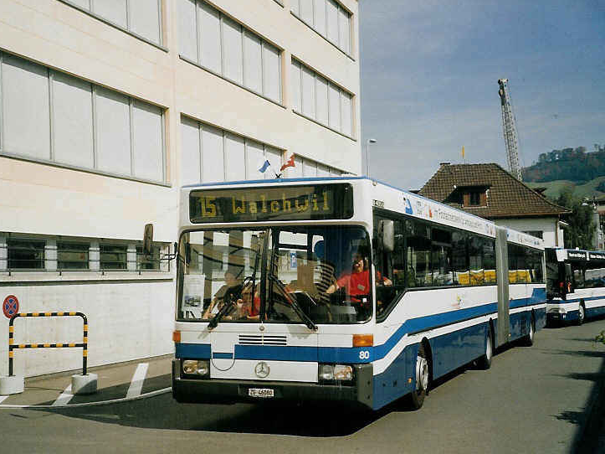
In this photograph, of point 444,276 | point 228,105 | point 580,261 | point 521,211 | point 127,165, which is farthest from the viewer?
point 521,211

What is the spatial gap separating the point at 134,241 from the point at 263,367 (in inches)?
433

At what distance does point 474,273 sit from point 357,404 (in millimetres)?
6648

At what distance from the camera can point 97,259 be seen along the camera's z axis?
1752cm

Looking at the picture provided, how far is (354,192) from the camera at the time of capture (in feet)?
28.1

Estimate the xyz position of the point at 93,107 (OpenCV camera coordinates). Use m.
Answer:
(-4.84, -2.76, 17.79)

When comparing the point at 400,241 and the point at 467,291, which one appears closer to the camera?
the point at 400,241

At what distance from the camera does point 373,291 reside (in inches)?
332

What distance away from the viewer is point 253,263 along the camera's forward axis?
28.6ft

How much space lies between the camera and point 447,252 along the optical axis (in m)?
12.2

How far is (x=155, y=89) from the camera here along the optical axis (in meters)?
19.9

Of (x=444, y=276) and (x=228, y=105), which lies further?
(x=228, y=105)

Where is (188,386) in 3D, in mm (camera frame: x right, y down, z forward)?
(-1299, 1820, 8761)

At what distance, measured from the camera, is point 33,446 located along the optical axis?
8.50m

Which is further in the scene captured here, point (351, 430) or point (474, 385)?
point (474, 385)

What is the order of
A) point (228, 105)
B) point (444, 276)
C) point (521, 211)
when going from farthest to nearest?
point (521, 211)
point (228, 105)
point (444, 276)

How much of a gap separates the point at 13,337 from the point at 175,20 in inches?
400

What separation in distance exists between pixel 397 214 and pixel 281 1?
65.4 feet

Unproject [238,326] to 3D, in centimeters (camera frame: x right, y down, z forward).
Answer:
(-72, 112, 867)

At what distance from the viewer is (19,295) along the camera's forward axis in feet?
48.1

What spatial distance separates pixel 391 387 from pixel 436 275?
2.85m

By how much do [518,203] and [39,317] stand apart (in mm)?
53866

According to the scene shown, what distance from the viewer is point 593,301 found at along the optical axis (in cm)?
3109
